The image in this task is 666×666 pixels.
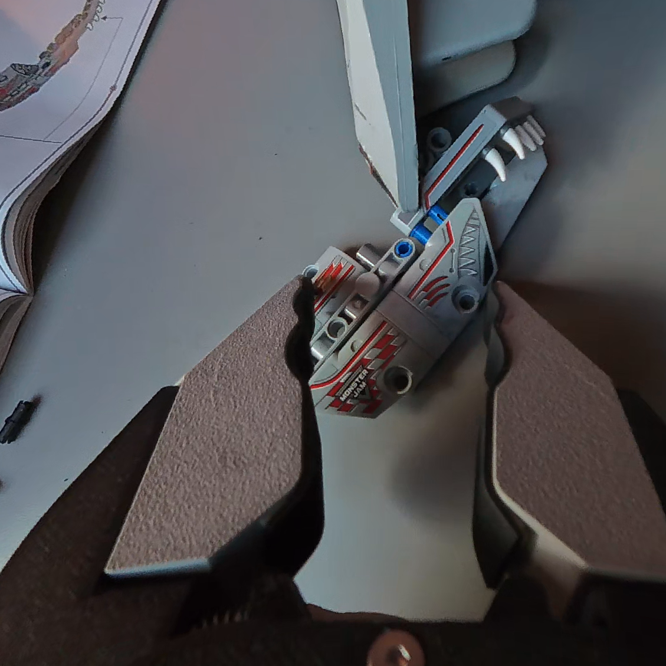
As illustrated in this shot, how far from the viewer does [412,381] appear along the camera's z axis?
0.140 m

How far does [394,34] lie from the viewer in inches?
4.94

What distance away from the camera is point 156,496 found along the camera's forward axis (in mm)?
76

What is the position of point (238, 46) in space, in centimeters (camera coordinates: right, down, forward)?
(-3.9, -12.7, 21.8)

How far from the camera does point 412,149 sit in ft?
0.446

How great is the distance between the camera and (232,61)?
217 millimetres

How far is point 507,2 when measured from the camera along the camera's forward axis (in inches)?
5.21

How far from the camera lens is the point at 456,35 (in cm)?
13.3

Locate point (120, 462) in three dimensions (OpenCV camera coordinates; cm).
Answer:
(-3.3, 2.1, 8.3)

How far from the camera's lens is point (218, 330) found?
0.181 meters

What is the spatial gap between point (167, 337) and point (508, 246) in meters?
0.128

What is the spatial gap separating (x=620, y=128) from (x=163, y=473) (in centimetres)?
16.7

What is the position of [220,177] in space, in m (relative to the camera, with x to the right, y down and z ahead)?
(-0.043, -0.063, 0.201)

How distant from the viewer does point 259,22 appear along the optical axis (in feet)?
0.714
